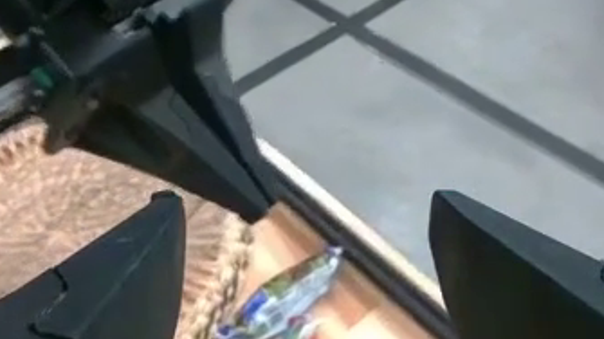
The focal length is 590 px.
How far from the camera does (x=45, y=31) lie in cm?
16.8

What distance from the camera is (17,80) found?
0.549ft

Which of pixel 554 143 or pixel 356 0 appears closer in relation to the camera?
pixel 554 143

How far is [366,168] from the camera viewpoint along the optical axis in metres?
1.767

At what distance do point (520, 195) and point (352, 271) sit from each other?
4.174 feet

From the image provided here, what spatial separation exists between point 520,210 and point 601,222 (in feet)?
0.682

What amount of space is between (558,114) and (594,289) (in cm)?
202.1

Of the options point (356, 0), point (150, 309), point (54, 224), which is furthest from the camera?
point (356, 0)

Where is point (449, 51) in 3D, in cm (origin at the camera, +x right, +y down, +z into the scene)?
(53.5, -43.3, 215.4)

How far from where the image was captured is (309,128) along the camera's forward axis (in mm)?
1880

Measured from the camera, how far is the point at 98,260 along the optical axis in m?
0.076

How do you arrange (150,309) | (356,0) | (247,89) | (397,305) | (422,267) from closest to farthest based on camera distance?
1. (150,309)
2. (397,305)
3. (422,267)
4. (247,89)
5. (356,0)

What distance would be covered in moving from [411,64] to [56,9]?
2.019m

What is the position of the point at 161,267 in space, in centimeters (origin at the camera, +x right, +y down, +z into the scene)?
(-2.1, 1.4, 8.7)

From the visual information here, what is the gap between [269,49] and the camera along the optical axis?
2181 mm

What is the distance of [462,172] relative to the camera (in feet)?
5.772

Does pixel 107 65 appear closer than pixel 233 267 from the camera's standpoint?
Yes

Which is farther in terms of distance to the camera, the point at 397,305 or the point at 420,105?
the point at 420,105

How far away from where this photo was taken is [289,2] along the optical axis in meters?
2.390

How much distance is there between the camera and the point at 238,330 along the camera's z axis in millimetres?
503

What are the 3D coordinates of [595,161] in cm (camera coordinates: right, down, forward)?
(86.0, -2.8, 178.4)

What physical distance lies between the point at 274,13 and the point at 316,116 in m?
0.640

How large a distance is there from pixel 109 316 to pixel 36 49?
127 mm
